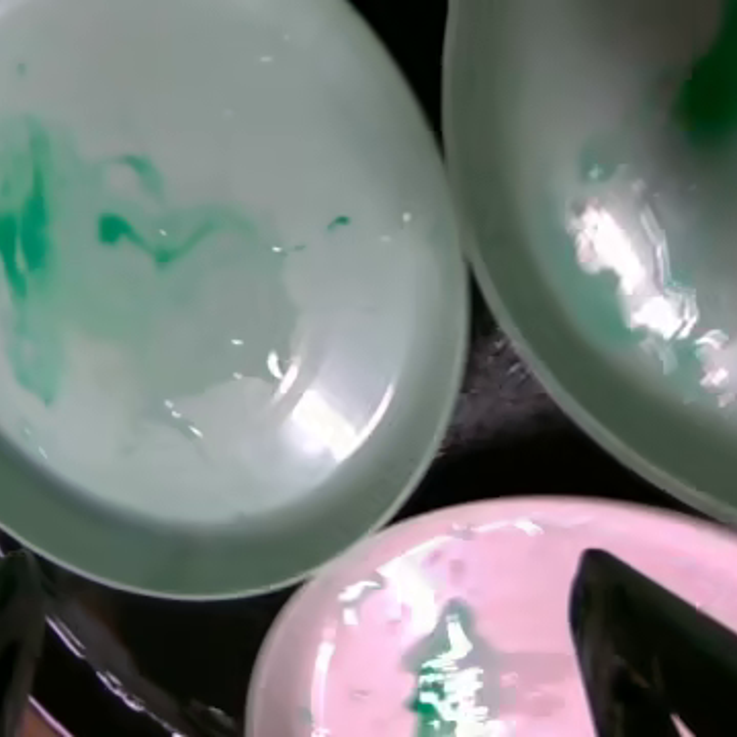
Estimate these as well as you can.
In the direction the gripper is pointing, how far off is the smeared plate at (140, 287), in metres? 0.109 m
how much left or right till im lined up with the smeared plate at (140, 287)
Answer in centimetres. left 4.5 cm
